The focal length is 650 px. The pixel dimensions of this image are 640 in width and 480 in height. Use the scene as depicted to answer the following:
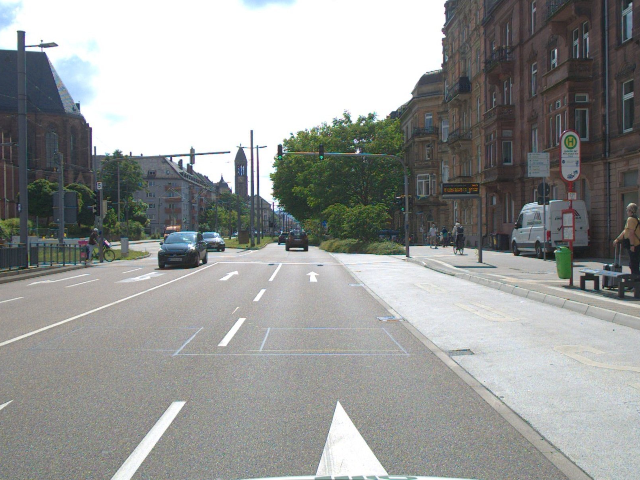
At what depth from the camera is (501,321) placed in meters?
10.7

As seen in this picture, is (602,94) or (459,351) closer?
(459,351)

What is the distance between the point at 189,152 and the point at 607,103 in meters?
21.0

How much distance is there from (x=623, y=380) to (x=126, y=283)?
55.0 feet

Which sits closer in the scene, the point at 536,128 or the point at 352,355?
the point at 352,355

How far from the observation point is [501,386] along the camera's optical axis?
254 inches

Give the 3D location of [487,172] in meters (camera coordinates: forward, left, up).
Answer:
(42.50, -11.06, 4.27)

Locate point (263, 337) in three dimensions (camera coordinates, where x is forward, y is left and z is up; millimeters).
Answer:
(9703, 849, -1386)

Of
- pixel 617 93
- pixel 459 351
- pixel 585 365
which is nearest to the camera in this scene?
pixel 585 365

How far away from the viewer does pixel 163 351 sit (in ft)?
28.0

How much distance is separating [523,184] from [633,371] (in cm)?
3416

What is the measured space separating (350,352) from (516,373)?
7.58 ft

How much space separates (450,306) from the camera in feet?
43.1

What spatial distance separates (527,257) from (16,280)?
21871mm

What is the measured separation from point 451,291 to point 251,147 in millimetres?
42589

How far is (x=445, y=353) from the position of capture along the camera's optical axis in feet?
27.5

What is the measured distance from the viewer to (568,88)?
29.3m

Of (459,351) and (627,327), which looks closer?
(459,351)

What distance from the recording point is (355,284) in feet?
64.9

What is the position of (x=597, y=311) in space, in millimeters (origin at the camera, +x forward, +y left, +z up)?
(10789, -4671, -1152)

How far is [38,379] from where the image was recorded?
6712mm

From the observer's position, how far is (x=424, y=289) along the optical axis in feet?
56.6

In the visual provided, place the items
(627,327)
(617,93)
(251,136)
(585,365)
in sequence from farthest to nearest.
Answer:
(251,136)
(617,93)
(627,327)
(585,365)
